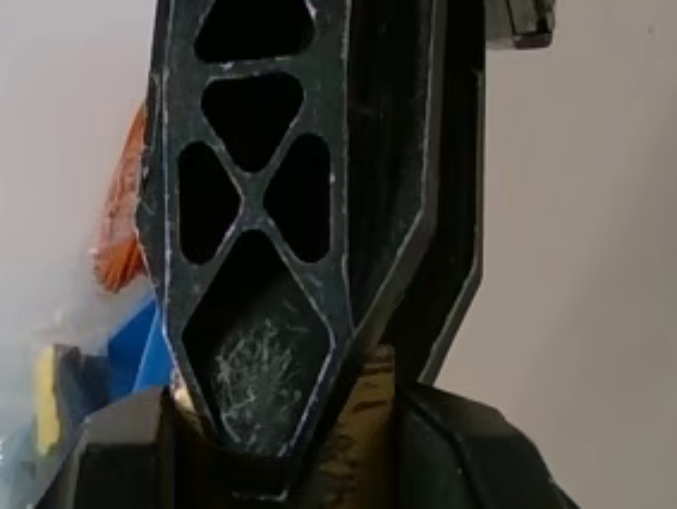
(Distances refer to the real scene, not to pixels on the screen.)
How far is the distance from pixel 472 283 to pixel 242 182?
0.031 metres

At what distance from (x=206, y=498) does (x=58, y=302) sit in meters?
0.605

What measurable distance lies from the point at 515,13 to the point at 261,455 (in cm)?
7.2

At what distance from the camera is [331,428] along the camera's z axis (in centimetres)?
8.6

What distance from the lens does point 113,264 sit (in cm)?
54.4

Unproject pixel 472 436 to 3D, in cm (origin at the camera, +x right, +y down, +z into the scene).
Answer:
(1.1, 1.5, 7.9)

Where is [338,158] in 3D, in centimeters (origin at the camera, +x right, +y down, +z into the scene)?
(0.0, -0.9, 8.8)

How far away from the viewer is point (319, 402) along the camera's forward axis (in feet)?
0.281

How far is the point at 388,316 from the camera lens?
0.095m

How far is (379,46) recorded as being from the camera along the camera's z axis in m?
0.094

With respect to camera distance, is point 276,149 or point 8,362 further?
point 8,362

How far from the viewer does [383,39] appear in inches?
3.73

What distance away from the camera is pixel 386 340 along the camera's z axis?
0.100 metres

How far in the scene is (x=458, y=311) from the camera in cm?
10.6

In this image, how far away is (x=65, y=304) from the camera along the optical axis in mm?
662

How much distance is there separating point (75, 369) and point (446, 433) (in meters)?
0.507

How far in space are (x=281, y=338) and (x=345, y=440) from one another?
0.038 feet

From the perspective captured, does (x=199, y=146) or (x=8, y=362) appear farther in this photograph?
(x=8, y=362)

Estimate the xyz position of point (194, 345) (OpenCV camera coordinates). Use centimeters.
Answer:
(-1.4, 0.9, 9.3)

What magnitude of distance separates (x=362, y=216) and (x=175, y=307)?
0.066ft
